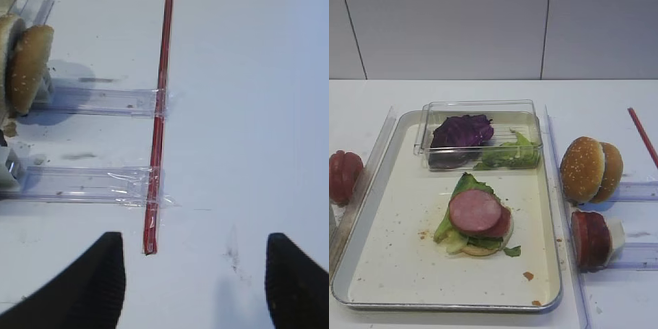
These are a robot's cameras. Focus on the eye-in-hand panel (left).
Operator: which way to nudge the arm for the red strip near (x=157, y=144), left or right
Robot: Pretty sure it's left.
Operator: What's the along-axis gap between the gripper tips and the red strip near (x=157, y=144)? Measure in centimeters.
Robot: The red strip near (x=157, y=144) is 24.6 centimeters ahead.
